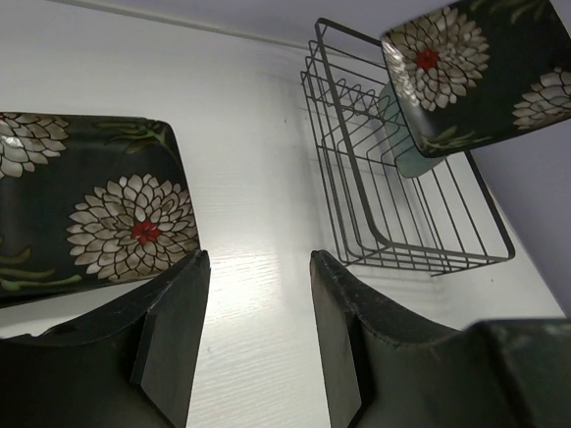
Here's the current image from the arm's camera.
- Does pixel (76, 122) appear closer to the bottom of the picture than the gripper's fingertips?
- No.
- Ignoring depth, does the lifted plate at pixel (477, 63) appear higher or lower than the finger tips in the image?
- The lifted plate at pixel (477, 63) is higher in the image.
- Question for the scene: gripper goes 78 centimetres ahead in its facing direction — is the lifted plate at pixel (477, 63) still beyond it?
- no
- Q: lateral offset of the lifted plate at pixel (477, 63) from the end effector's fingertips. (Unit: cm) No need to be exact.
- Probably 24 centimetres right.
